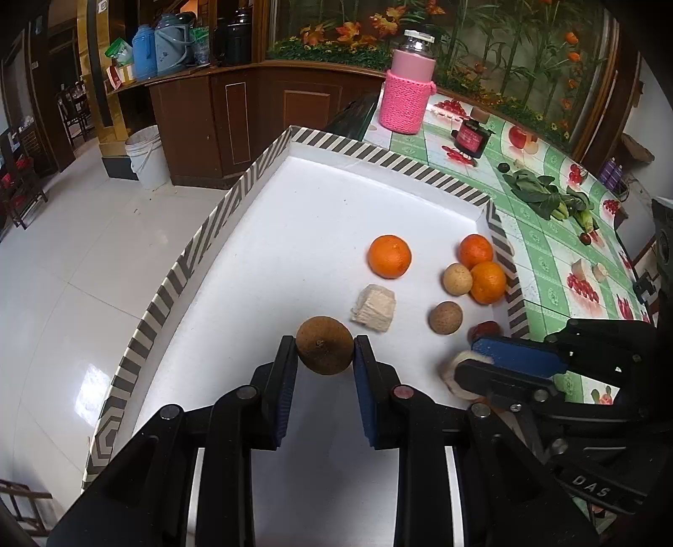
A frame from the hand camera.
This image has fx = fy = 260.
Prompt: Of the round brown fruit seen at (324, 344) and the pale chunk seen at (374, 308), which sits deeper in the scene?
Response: The pale chunk.

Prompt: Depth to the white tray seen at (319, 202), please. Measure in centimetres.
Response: 21.6 cm.

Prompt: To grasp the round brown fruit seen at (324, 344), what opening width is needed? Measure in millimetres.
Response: 25 mm.

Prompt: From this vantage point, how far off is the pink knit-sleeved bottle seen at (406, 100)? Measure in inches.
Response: 12.7 in.

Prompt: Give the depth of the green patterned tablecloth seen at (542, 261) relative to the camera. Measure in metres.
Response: 0.234 m.

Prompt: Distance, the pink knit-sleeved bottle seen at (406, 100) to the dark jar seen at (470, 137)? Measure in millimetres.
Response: 130 mm.

